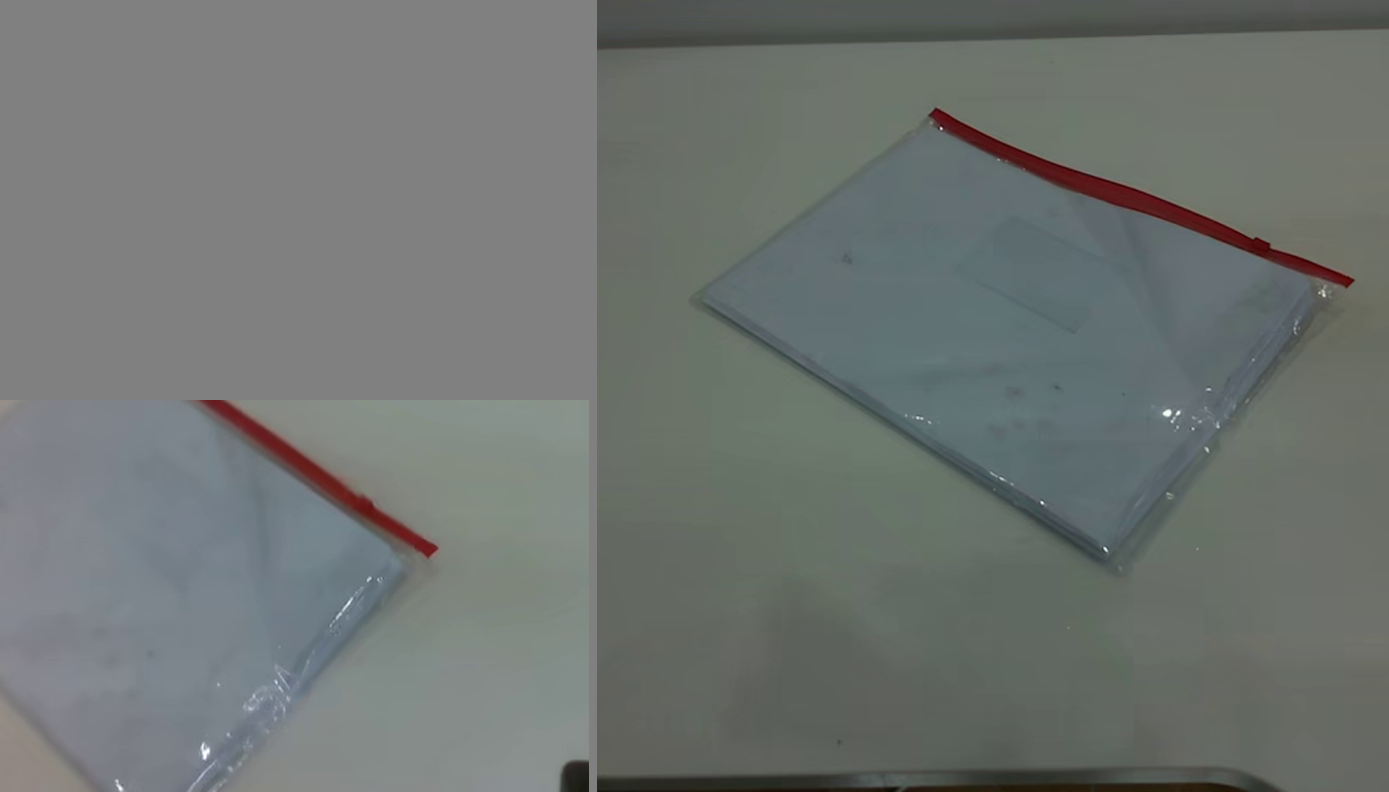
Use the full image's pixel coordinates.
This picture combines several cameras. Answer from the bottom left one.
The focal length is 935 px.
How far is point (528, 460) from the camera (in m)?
0.599
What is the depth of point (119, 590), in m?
0.580
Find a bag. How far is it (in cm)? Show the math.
Pixel: (163, 593)
Edge pixels: (14, 702), (264, 427)
Size in pixels = sqrt((264 - 14)^2 + (702 - 427)^2) = 372 px
Real size ≈ 22.8 cm
Depth = focal length * real size / size in pixels = 935 * 22.8 / 372 = 57.3 cm
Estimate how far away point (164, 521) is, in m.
0.599
